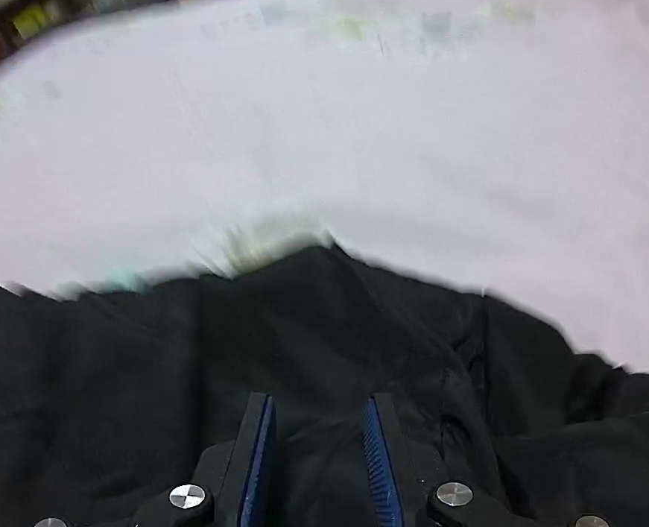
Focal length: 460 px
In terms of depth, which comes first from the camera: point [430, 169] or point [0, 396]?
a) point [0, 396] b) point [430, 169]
a) point [0, 396]
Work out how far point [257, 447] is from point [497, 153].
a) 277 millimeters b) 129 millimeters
a) 277 millimeters
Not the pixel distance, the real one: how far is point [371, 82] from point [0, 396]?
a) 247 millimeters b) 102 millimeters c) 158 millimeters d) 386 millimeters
d) 386 millimeters
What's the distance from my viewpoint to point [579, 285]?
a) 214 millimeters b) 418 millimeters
a) 214 millimeters
